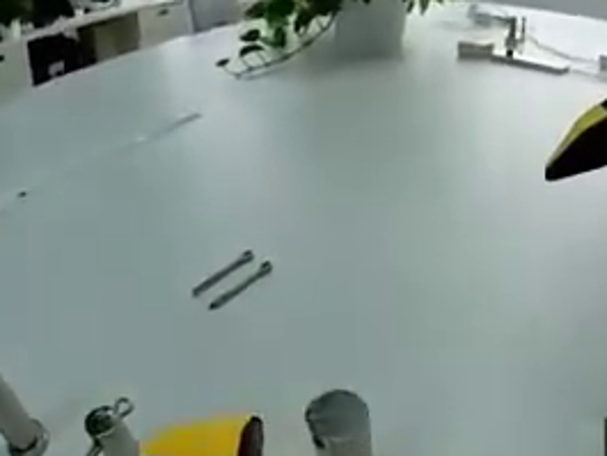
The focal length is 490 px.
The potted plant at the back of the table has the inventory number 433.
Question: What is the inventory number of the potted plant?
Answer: 433

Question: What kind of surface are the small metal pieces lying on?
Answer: A smooth white tabletop

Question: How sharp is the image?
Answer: Somewhat blurry and low in detail

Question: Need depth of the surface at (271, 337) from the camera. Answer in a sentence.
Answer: Seen from the camera, the surface at (271, 337) lies at a depth of 26.4cm.

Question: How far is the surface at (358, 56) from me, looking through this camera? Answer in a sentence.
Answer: In this image, the depth of the surface at (358, 56) is roughly 85.6cm.

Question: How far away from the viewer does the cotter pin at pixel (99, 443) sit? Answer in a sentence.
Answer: The image puts the cotter pin at pixel (99, 443) at a depth of 14.2cm.

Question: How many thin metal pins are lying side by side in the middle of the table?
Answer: There are two thin metal pins lying side by side.

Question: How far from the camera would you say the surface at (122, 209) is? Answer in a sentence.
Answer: The distance from the camera to the surface at (122, 209) comes out to 41.0cm.

